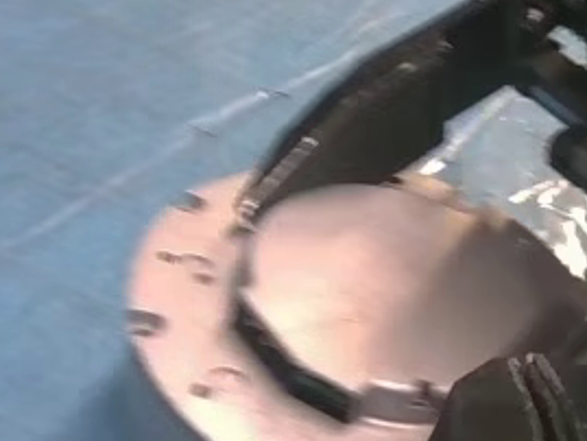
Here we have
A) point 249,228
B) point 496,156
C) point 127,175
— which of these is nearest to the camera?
point 249,228

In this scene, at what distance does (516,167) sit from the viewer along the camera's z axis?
27.3cm

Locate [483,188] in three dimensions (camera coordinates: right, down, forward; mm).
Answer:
(58, -10, 260)

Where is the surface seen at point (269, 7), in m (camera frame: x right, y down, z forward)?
(-0.007, -0.079, 0.341)

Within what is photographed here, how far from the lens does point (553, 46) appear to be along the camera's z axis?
0.188 metres

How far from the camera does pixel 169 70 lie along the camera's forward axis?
0.962ft

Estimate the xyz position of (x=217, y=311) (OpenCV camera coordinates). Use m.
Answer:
(-0.013, 0.016, 0.151)

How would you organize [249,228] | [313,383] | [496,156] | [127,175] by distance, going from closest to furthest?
[313,383] → [249,228] → [127,175] → [496,156]

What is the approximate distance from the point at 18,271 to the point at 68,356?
3.1 centimetres

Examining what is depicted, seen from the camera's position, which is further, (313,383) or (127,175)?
(127,175)

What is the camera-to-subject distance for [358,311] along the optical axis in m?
0.147

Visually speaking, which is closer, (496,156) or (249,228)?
(249,228)

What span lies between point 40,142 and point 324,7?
0.140 m

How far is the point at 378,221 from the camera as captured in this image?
16.5 cm

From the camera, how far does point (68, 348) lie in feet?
0.627

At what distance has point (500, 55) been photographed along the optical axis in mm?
183

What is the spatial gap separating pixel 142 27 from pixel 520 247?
0.625 feet

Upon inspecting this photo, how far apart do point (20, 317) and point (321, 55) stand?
15.8 centimetres

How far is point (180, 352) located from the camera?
0.142m

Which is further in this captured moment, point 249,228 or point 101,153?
point 101,153

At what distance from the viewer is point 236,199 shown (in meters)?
0.172

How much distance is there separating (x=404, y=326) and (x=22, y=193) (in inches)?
4.96

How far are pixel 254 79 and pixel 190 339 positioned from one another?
6.44 inches
